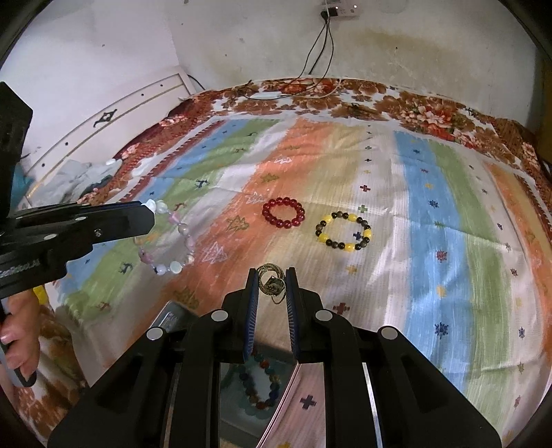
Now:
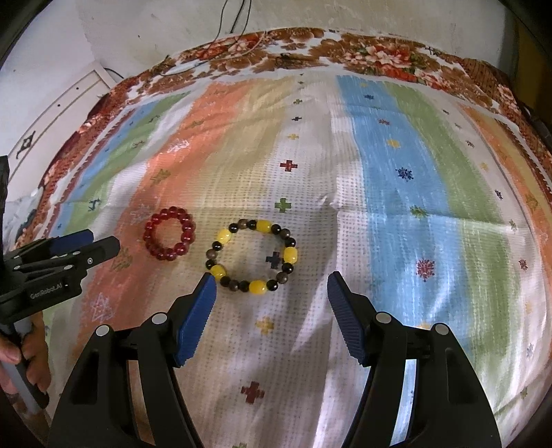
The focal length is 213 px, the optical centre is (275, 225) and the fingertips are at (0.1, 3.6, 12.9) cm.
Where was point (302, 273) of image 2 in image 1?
[373, 244]
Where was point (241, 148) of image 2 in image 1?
[332, 172]
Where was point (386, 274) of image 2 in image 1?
[418, 253]
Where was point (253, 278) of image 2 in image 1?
[346, 242]
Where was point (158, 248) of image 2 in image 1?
[277, 220]
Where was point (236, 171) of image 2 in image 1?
[332, 185]
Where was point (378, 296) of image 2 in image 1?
[414, 263]
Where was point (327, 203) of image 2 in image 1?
[388, 211]
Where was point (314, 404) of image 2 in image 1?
[380, 315]
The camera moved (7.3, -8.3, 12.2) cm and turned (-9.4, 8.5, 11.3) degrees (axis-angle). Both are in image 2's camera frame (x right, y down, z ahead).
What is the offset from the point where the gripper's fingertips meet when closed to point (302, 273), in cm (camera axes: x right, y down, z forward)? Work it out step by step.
In image 1: (373, 244)
Lens distortion: small
Corrected for the turn = (373, 244) rotated by (9.4, -8.5, -11.3) degrees = (336, 193)
Parallax in y = 193 - 273 = -80 px
Pixels from centre = 193 - 225 = -32 px
Depth = (focal length · move down - pixels from centre · move ahead) / parallax = (213 · (-8.3) - (-32) · 12.2) / (-80) = (-1767.9 - (-390.4)) / (-80) = -1377.5 / (-80) = 17.2 cm
Right of the camera = (x - centre x) · depth / focal length = (302 - 275) · 17.2 / 213 = 2.2 cm
Down from the camera = (y - centre y) · depth / focal length = (273 - 225) · 17.2 / 213 = 3.9 cm
From the fingertips = (right, down, depth) - fingertips = (2.2, 3.9, 17.2) - (0.1, 3.6, 12.9) = (2.1, 0.3, 4.3) cm
Between the fingers? no
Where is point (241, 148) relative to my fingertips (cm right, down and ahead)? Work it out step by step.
In image 1: (332, 172)
Lens distortion: too large to triangulate
Depth ≈ 27.5 cm
Right of the camera ≈ -4.6 cm
Down from the camera ≈ -10.6 cm
From the fingertips = (right, down, depth) - fingertips = (-4.6, -10.6, 27.5) - (0.1, 3.6, 12.9) = (-4.7, -14.2, 14.6) cm
Between the fingers? no
